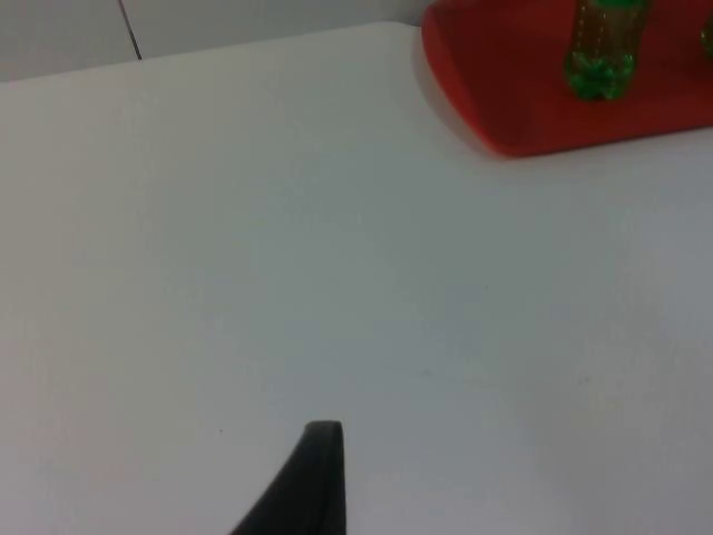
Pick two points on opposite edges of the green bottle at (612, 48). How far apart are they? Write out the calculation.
Real span ≈ 5.8 cm
Edge pixels: (572, 40), (636, 53)
Apparent span = √((636 − 572)² + (53 − 40)²) = 65 px
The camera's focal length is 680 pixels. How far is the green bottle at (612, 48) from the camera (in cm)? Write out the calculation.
Depth = focal length × real span ÷ apparent span = 680 × 5.8 ÷ 65 = 60.7 cm
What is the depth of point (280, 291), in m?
0.517
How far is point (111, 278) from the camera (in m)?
0.533
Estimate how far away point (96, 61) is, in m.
0.713
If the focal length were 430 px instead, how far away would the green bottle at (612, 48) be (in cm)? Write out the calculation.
Depth = focal length × real span ÷ apparent span = 430 × 5.8 ÷ 65 = 38.4 cm
